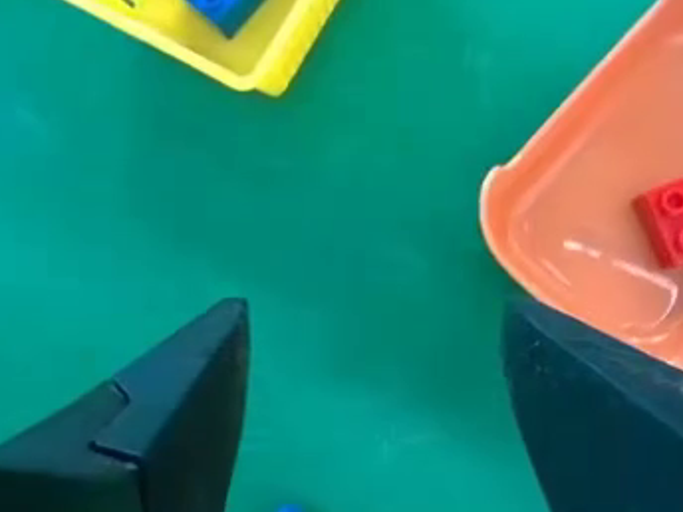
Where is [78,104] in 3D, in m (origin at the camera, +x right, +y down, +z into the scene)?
(-0.135, -0.078, 0.326)

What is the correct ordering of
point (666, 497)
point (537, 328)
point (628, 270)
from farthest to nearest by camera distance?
1. point (628, 270)
2. point (537, 328)
3. point (666, 497)

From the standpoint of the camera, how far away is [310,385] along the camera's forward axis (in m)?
0.292

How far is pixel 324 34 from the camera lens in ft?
1.012

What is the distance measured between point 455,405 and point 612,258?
0.091m

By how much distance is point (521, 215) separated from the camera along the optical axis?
27.9cm

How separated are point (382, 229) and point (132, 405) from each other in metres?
0.230

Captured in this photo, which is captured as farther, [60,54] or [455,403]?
[60,54]

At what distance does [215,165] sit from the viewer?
31.0 cm

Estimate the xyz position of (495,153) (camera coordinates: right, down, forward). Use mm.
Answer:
(69, -46, 290)

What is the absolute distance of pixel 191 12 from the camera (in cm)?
31.3

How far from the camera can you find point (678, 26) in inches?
10.61

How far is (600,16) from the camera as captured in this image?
0.290 m

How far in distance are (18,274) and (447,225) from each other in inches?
8.34

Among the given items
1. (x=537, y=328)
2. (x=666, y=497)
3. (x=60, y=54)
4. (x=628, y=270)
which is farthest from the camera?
(x=60, y=54)

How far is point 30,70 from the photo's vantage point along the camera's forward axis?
33.2cm

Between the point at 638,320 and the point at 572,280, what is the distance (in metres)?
0.030

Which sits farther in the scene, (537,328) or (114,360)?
(114,360)

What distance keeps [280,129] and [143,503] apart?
10.20 inches

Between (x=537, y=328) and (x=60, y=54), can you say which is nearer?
(x=537, y=328)

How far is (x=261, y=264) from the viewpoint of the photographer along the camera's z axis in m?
0.301

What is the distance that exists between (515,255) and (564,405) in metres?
0.189

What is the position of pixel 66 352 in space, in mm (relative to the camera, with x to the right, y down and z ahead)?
(-133, 46, 311)
